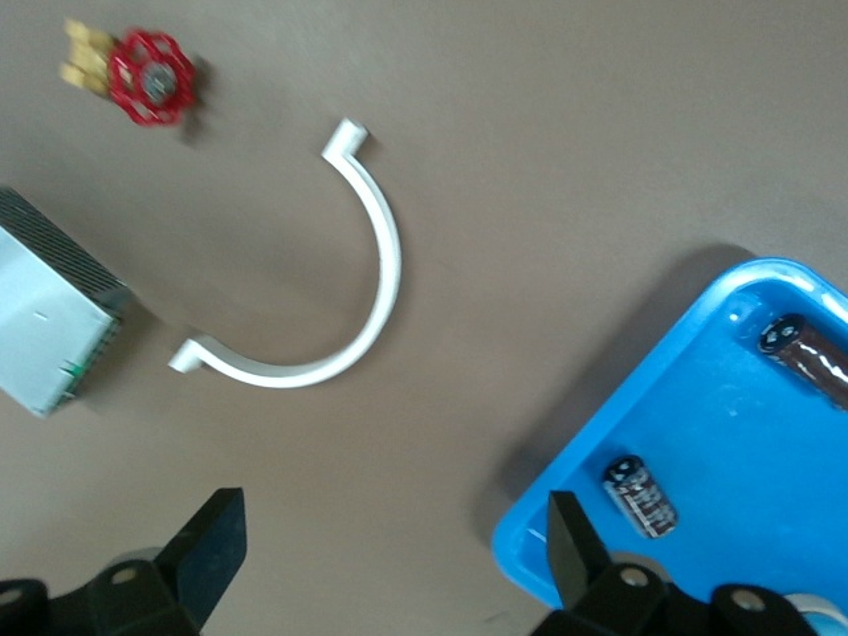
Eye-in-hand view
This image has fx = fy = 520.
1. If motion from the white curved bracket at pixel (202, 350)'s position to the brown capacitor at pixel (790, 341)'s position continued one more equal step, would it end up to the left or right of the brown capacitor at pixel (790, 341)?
right
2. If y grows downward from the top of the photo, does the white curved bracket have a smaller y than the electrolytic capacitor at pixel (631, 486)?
yes
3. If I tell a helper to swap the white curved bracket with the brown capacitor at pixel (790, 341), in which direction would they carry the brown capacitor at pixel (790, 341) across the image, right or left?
left
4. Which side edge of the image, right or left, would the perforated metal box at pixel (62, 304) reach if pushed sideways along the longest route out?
right
